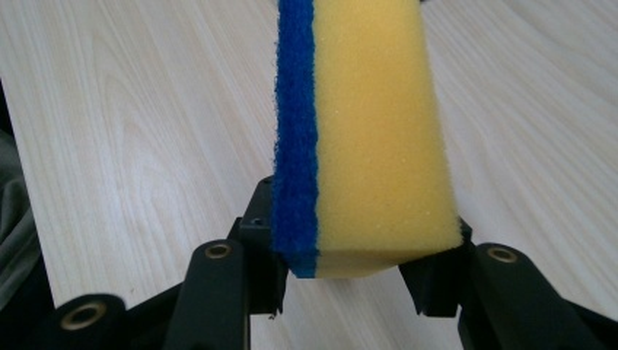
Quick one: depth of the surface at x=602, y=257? 17.6 centimetres.
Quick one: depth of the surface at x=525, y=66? 22.0 centimetres.
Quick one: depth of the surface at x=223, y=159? 20.1 centimetres.
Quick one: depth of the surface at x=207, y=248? 7.1 centimetres.
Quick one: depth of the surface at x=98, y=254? 18.2 centimetres.
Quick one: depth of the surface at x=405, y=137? 5.9 centimetres.
